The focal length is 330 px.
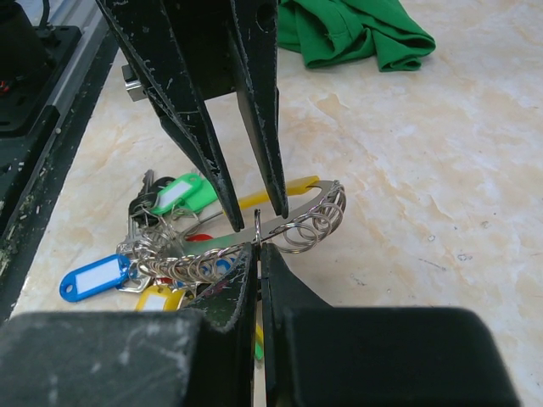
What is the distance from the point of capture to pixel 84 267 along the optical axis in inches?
8.94

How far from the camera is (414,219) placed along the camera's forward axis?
10.11 inches

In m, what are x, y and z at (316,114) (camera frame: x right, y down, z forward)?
(0.045, -0.092, 0.332)

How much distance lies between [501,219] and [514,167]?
0.213 feet

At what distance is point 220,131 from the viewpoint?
31.6 cm

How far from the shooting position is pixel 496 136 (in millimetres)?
313

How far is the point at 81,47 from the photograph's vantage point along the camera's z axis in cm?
40.8

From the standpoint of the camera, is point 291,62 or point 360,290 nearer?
point 360,290

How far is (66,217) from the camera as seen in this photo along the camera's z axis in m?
0.259

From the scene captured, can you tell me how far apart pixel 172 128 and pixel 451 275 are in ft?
0.675

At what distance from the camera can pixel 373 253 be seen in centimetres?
24.0

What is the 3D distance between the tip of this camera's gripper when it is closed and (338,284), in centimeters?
9.7

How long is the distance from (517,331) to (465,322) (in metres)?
0.229

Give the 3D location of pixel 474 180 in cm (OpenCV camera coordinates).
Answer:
(17.3, -2.2, 28.0)

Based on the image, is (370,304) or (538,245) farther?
(538,245)

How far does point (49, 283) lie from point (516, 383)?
0.985 ft

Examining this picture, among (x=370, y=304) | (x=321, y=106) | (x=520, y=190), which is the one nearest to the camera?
(x=370, y=304)

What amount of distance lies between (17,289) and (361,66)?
1.283 feet

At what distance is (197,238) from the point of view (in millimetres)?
243

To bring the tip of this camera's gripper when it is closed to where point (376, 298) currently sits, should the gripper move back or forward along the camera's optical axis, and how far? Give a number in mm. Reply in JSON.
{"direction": "forward", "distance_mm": 71}

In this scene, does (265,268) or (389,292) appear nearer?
(265,268)

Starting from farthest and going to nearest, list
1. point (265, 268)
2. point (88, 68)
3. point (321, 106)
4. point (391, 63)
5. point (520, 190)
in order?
1. point (88, 68)
2. point (391, 63)
3. point (321, 106)
4. point (520, 190)
5. point (265, 268)

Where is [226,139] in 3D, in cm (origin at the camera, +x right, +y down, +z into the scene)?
(-4.1, -6.2, 31.0)

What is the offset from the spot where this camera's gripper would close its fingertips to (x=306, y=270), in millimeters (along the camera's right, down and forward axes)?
(28, 24, 83)

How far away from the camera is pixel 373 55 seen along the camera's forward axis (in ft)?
1.296

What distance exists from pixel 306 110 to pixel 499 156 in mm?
182

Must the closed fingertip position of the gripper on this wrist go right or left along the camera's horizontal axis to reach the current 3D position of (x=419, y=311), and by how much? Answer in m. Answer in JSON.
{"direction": "right", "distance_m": 0.019}
